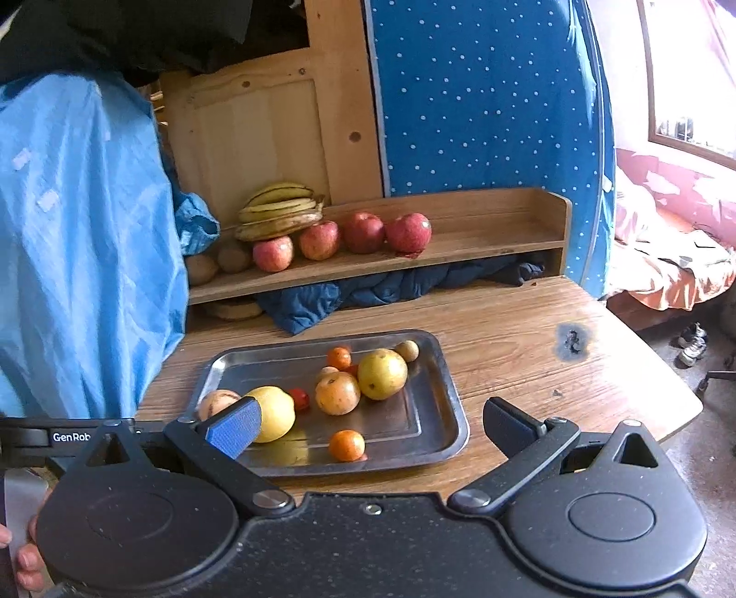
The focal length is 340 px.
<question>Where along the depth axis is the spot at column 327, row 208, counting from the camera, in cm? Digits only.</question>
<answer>54.0</answer>
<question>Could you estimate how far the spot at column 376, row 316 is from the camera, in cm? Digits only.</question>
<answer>50.7</answer>
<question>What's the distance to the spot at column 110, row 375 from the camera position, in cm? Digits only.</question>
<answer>34.9</answer>
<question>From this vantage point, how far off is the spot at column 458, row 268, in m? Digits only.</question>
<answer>0.536</answer>
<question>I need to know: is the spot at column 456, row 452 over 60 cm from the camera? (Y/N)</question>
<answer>N</answer>
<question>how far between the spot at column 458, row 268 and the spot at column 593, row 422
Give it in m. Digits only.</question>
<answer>0.321</answer>
